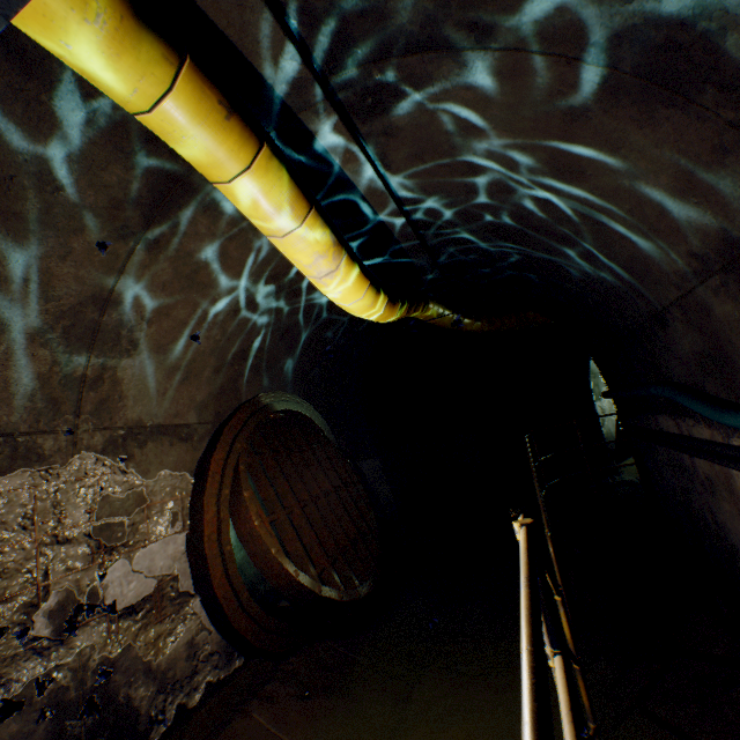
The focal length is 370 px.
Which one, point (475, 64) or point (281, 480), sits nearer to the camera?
point (475, 64)

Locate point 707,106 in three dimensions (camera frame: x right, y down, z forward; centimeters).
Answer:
(134, -105, 147)

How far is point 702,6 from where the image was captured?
48.1 inches

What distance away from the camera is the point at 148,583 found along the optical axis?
3.18 m

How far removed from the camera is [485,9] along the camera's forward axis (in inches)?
65.5

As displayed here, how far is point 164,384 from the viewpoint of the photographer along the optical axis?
139 inches

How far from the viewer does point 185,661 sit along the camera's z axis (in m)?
3.31

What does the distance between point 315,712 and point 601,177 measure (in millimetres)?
5138

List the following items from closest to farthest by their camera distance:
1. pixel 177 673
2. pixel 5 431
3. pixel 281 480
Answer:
pixel 5 431 < pixel 177 673 < pixel 281 480

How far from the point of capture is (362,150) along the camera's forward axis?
2.72 m

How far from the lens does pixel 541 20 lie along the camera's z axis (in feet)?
5.24

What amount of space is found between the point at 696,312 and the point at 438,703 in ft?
13.8

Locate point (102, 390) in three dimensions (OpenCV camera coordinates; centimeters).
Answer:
(-219, 17, 302)

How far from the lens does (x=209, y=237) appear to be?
124 inches

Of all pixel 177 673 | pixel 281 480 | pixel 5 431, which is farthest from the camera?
pixel 281 480

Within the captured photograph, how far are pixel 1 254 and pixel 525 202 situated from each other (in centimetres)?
371

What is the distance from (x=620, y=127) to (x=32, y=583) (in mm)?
4473

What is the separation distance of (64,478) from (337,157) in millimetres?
3122

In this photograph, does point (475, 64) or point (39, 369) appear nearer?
point (475, 64)

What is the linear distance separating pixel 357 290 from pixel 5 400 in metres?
2.58

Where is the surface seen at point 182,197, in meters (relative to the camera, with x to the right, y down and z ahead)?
(-1.39, -1.28, 2.74)

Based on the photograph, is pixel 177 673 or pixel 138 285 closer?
pixel 138 285

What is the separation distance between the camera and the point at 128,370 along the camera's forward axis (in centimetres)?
319
